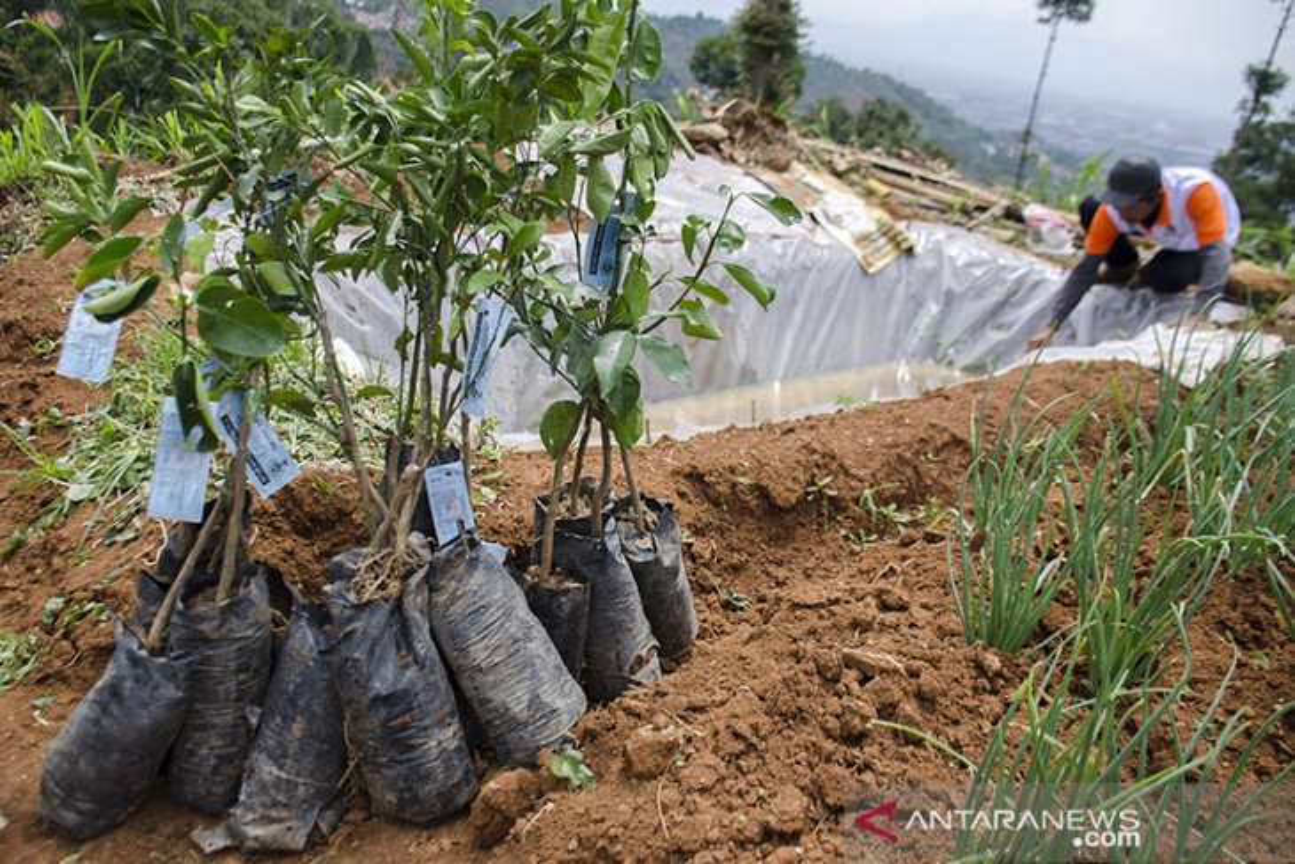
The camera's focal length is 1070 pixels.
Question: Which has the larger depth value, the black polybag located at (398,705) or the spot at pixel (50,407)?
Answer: spot at pixel (50,407)

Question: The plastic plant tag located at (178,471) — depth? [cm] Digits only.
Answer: 88.6

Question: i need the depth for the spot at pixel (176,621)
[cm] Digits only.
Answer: 90.1

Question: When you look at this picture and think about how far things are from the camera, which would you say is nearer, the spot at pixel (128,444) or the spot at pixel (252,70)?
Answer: spot at pixel (252,70)

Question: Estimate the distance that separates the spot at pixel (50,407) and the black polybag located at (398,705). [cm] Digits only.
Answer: 72.5

